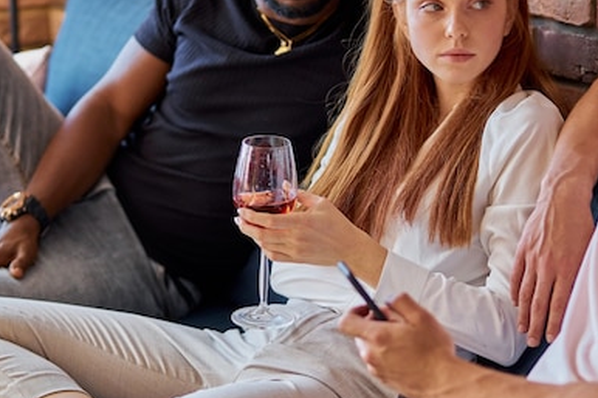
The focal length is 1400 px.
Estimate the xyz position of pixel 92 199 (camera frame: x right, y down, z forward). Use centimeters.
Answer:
(-40, 0, 270)

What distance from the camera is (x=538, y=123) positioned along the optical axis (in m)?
2.01

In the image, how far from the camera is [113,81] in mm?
2722

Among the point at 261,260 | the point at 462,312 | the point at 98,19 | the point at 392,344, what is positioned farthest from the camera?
the point at 98,19

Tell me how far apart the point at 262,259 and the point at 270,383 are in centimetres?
31

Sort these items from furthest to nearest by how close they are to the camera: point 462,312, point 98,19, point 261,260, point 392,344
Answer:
point 98,19, point 261,260, point 462,312, point 392,344

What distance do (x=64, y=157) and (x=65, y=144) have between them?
26 millimetres

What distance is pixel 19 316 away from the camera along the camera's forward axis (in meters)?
2.23

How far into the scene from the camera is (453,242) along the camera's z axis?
6.60 feet

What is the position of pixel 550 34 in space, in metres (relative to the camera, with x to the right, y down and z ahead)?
(0.43, -0.28, 2.39)

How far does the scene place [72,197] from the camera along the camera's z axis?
2649 mm

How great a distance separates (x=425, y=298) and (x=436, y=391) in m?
0.32

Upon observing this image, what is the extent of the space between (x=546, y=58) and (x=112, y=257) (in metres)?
0.87

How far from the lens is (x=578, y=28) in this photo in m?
2.34

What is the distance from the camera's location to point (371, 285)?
6.39 feet

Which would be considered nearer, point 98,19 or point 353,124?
point 353,124

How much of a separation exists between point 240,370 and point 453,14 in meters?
0.60

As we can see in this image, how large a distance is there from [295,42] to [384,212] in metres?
0.53

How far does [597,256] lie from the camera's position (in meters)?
1.71

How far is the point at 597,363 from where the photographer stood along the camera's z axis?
5.42 feet

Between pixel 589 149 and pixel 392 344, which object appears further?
pixel 589 149

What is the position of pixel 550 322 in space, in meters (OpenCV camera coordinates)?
(0.33, 0.16, 1.86)
